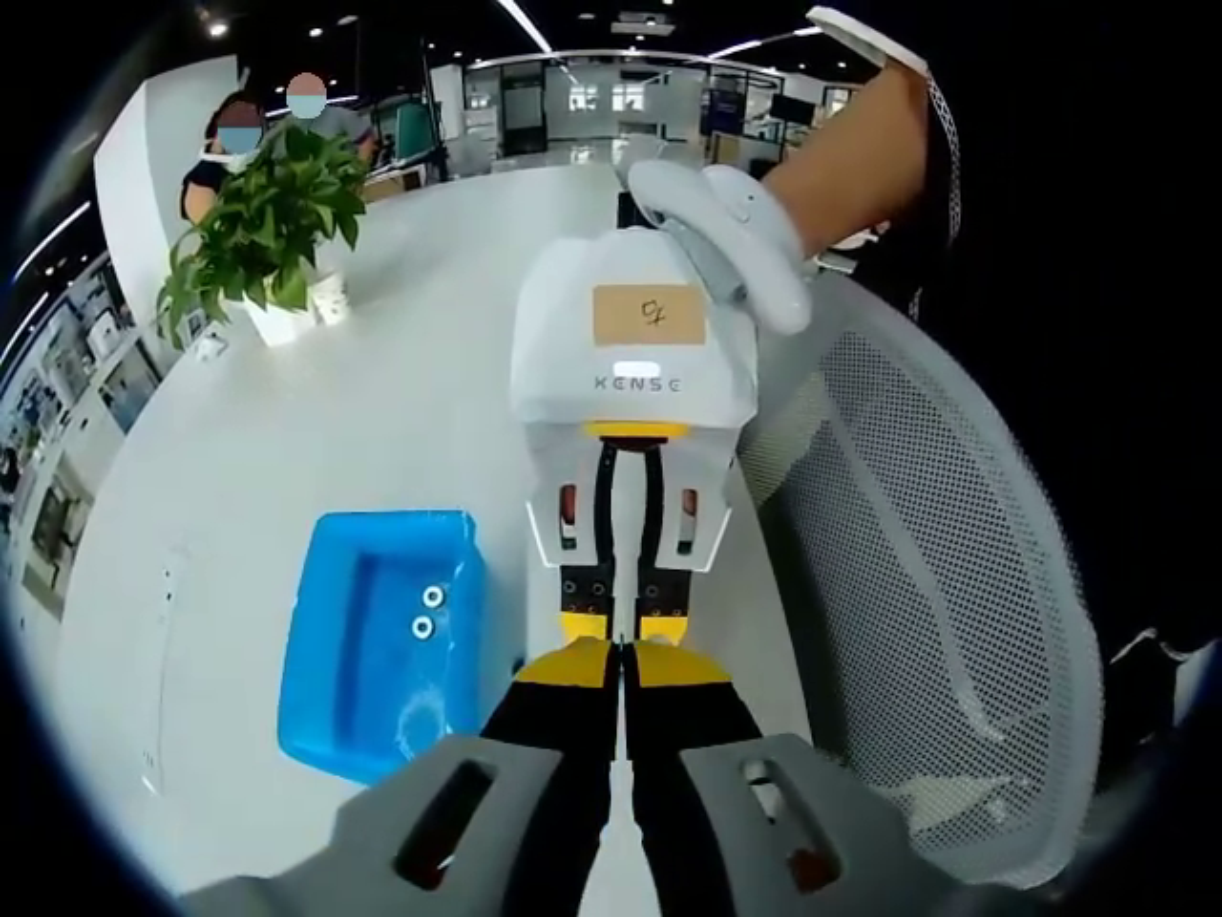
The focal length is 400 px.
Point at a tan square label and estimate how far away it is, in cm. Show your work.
Position in the image: (634, 314)
Edges: (594, 315), (703, 315)
Size in pixels = 703 - 594 = 109 px
Physical size ~ 2.4 cm
Depth = focal length * physical size / size in pixels = 400 * 2.4 / 109 = 8.8 cm
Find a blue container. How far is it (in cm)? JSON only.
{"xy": [379, 682], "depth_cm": 19.6}
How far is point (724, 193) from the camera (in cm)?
7.7
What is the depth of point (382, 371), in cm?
40.0
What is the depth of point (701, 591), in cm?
25.1
